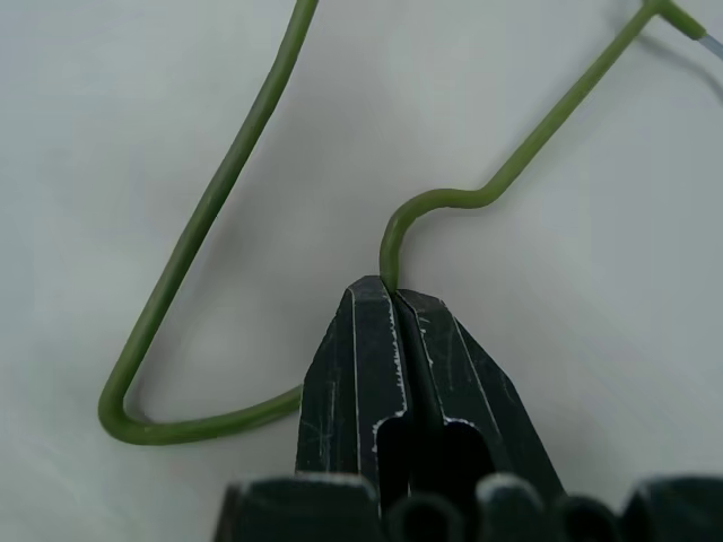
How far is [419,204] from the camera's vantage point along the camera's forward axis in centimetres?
10.8

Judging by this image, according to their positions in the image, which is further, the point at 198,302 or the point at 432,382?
the point at 198,302

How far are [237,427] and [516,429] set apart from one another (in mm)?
57

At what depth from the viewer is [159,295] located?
3.67 inches

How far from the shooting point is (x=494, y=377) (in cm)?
6.4

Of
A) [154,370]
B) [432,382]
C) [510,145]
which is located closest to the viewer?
[432,382]

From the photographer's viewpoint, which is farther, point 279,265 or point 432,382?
point 279,265

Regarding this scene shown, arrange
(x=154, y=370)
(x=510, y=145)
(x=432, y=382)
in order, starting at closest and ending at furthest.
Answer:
(x=432, y=382)
(x=154, y=370)
(x=510, y=145)

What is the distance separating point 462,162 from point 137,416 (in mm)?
98

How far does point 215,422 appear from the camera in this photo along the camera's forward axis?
0.298 feet

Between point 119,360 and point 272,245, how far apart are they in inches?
1.55

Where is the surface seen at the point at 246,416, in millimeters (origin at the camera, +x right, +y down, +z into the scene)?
(-22, 31, 93)

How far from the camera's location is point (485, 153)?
0.400ft

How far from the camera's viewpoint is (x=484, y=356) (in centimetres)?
6.7

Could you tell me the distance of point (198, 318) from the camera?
95mm

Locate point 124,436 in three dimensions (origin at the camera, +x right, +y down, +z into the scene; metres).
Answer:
(-0.044, 0.033, 0.086)

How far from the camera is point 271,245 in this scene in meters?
0.10

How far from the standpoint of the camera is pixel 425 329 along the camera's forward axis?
70mm

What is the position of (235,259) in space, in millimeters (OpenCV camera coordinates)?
(-26, -2, 100)

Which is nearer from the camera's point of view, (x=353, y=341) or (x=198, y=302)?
(x=353, y=341)
